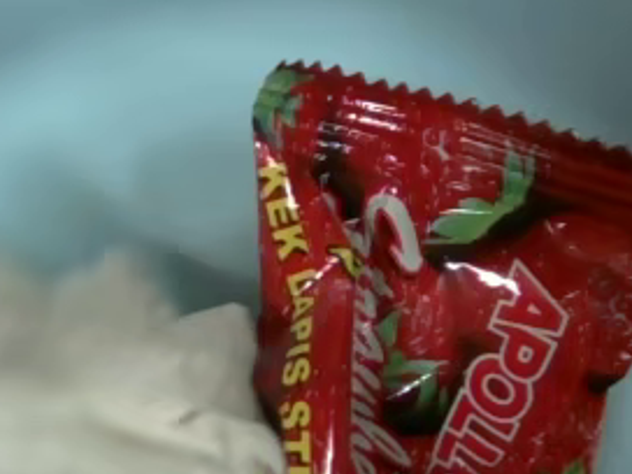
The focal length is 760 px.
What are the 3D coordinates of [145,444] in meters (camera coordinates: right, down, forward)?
(-0.020, 0.024, 0.085)

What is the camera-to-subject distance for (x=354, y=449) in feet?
0.267

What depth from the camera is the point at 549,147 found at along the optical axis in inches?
3.58

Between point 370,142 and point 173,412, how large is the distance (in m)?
0.039

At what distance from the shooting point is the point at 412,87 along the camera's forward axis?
0.355 feet

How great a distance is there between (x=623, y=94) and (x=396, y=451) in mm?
57

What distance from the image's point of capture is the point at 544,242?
89 mm

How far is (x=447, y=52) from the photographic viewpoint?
0.354 feet

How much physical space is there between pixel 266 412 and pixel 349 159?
30 mm

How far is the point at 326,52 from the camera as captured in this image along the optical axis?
108 millimetres

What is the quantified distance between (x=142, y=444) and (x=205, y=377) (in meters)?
0.011

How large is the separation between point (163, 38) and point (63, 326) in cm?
4.2

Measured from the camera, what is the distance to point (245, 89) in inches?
4.23

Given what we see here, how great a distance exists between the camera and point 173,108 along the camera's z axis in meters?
0.107

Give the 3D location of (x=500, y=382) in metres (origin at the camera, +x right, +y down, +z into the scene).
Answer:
(0.021, 0.016, 0.086)

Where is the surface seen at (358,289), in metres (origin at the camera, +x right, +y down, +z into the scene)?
(0.005, 0.006, 0.084)

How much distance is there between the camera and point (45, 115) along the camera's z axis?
4.06 inches

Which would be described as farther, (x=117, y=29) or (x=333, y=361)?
(x=117, y=29)

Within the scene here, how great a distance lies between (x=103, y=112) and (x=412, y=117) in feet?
0.144

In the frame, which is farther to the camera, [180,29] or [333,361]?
[180,29]
